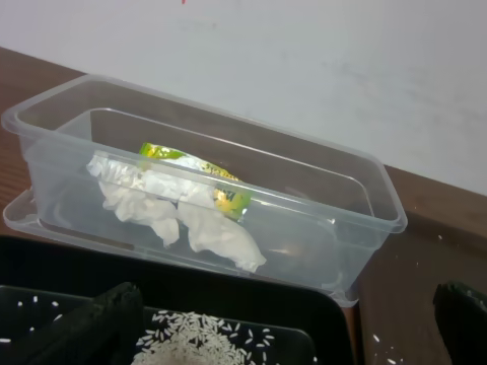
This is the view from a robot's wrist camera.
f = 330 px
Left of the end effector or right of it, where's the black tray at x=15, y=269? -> Left.
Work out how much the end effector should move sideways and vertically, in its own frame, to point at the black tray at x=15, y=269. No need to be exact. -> Left 19 centimeters and down 8 centimeters.
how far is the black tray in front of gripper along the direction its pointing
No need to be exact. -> Approximately 11 centimeters.
